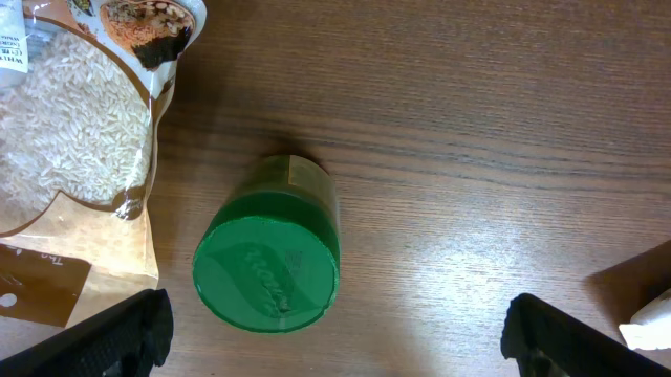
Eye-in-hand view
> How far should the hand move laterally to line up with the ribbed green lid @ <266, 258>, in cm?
Left 2.8 cm
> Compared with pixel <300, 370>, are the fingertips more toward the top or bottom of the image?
Top
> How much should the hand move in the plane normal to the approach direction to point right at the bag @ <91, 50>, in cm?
Left 12.0 cm; up 6.3 cm
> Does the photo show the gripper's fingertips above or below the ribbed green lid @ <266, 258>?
Below
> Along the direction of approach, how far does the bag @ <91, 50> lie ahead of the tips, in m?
0.108 m
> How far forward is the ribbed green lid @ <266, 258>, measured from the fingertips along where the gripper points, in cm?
4.9 cm
